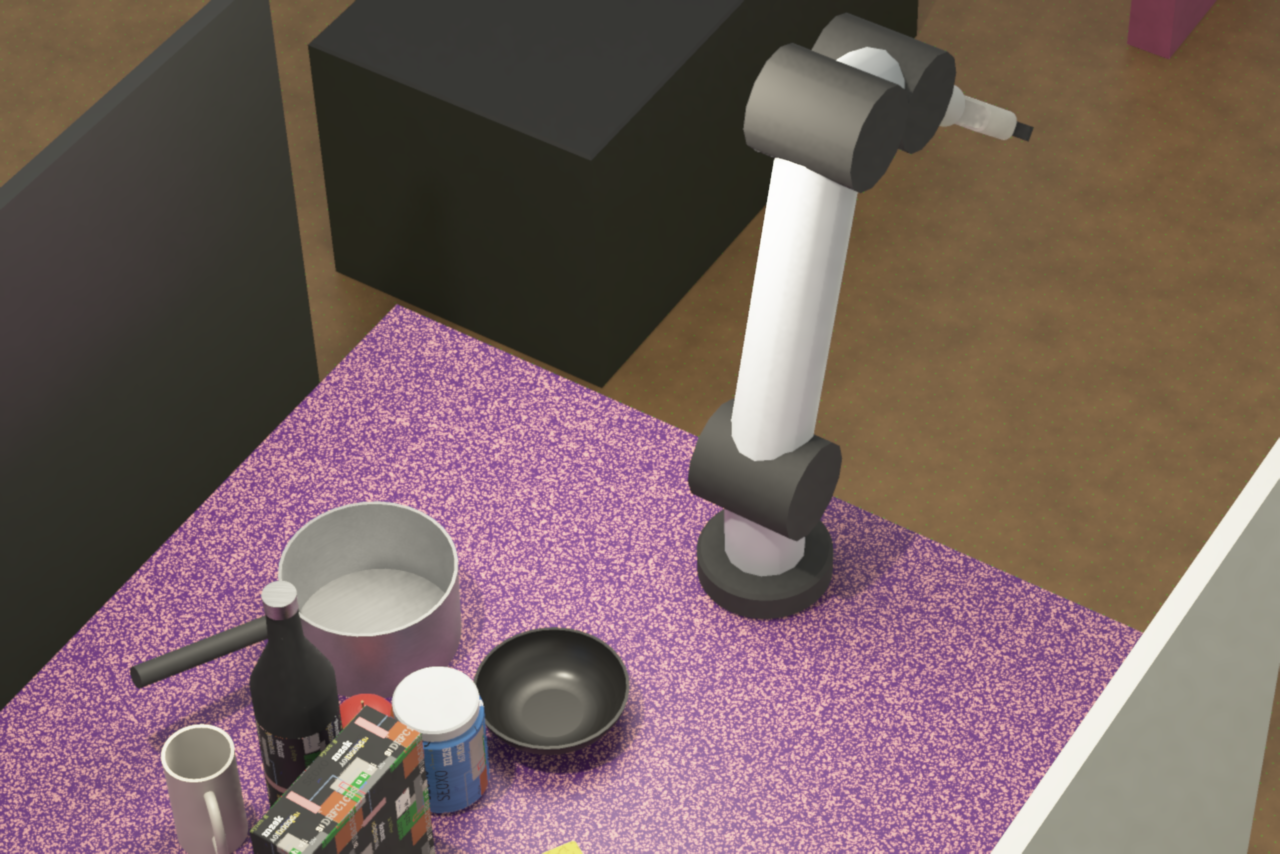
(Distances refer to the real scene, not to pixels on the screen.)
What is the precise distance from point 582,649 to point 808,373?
34.9 cm

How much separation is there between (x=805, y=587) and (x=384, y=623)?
0.41m

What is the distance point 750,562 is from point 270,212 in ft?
2.23

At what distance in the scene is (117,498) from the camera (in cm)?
350.5

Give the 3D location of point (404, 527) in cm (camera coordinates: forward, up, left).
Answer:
(327.0, -9.7, 22.7)

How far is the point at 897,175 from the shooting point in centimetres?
493.6

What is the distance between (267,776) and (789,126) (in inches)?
29.45

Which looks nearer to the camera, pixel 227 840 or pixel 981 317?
pixel 227 840

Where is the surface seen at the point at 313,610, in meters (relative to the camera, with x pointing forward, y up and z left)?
(3.283, -0.178, 0.317)

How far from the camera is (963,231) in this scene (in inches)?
190.90

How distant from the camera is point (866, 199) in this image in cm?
490.1

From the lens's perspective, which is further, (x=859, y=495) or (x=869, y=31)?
(x=859, y=495)

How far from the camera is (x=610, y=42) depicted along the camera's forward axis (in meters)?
4.50

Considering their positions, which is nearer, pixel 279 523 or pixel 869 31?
pixel 869 31

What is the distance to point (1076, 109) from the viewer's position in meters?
5.03

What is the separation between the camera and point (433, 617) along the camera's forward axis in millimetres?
3165

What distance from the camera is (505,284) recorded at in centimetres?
461.4

